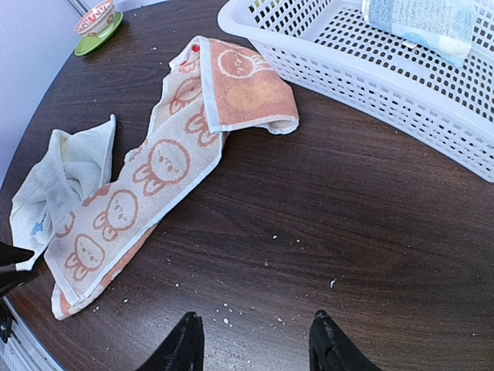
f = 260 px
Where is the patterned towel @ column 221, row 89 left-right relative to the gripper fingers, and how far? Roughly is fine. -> 33mm left, approximately.
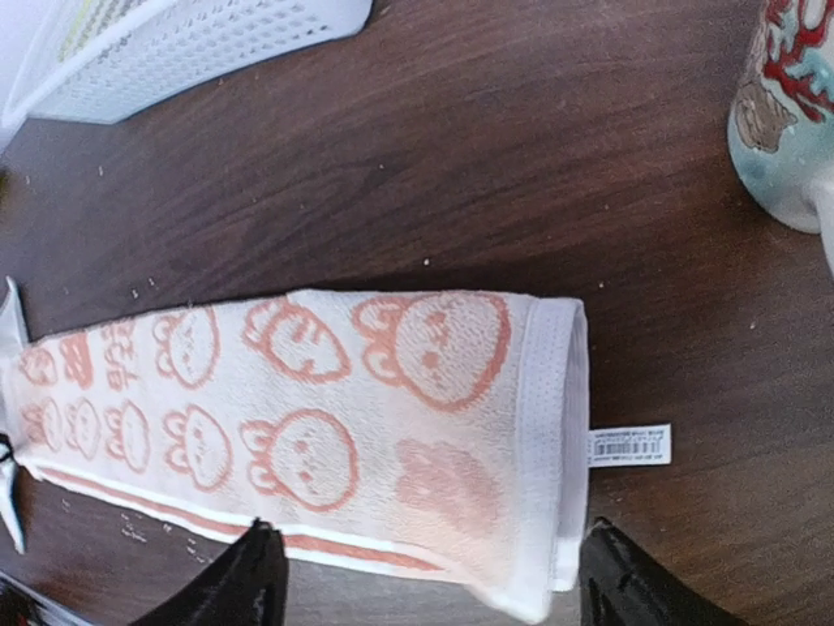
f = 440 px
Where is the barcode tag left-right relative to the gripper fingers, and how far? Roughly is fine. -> 86mm right, approximately.
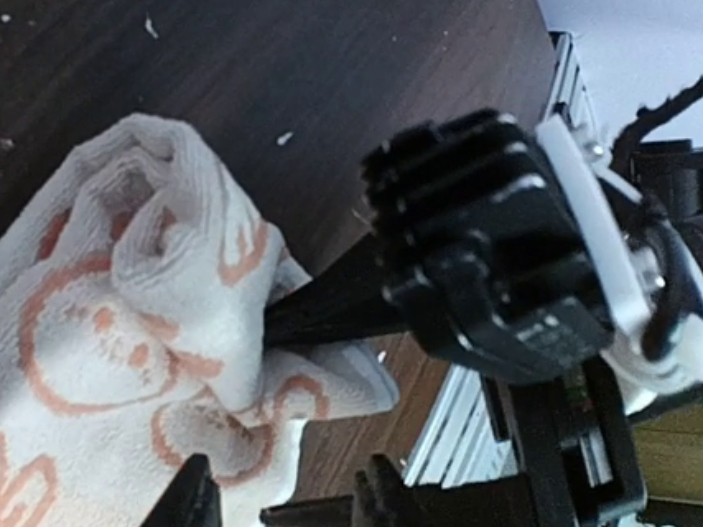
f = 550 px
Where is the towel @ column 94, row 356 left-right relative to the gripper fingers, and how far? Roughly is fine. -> 48mm left, approximately.
